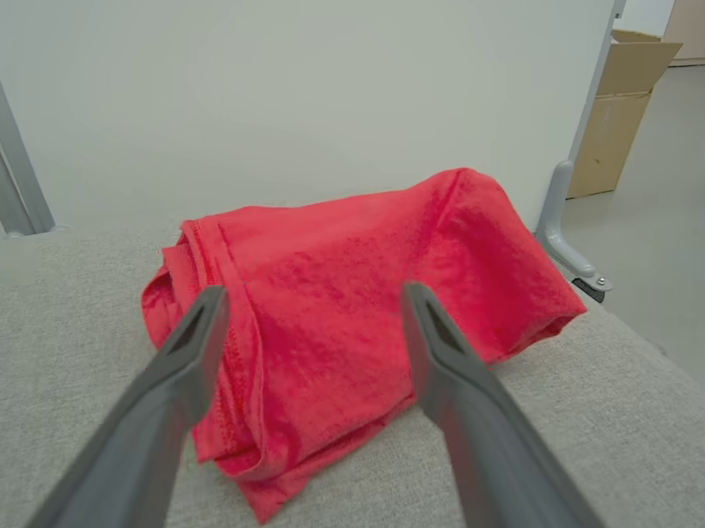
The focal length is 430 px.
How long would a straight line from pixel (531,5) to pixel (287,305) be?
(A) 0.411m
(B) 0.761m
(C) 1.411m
B

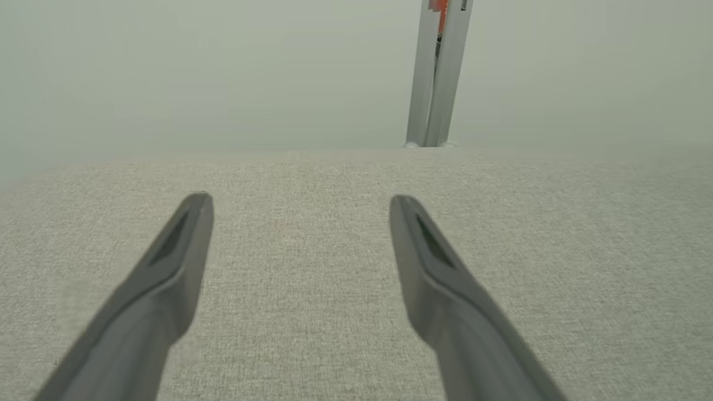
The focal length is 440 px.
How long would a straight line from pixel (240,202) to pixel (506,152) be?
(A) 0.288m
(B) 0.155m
A

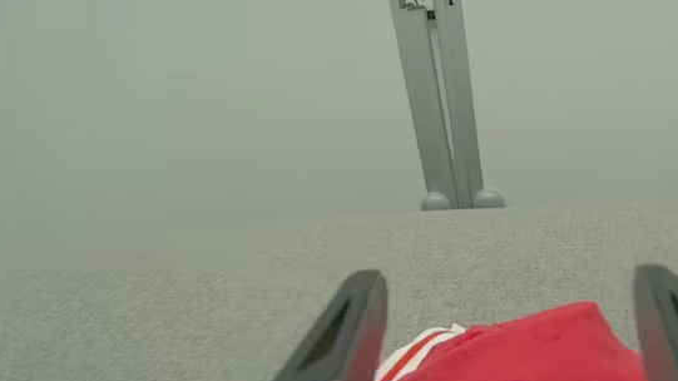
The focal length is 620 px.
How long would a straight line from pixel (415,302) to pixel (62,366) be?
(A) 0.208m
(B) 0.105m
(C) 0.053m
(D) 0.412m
A

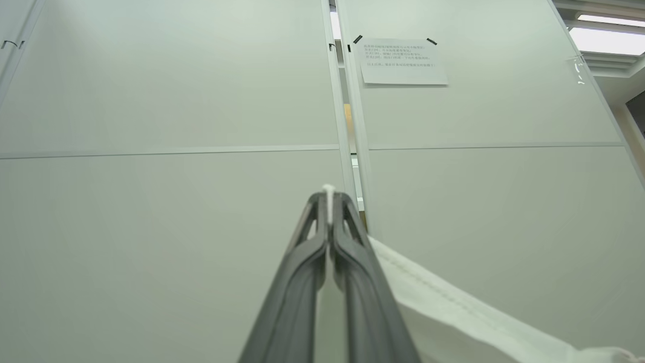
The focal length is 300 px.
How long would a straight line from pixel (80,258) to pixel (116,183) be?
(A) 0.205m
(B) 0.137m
A

